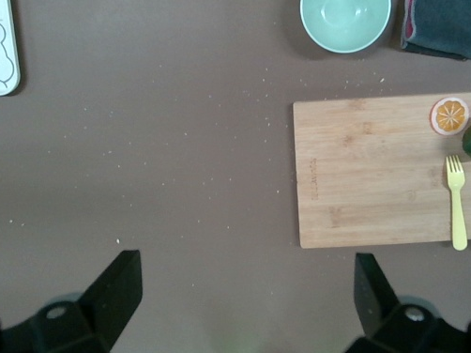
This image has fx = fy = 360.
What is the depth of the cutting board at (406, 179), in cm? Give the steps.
Actual size: about 23.7 cm
Endpoints: (402, 96), (410, 242)
Apparent size = sqrt((410 - 402)^2 + (242 - 96)^2) = 146 px
Distance = focal length * actual size / apparent size = 360 * 23.7 / 146 = 58.4 cm
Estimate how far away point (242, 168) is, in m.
0.579
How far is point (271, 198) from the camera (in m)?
0.588
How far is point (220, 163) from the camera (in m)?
0.579
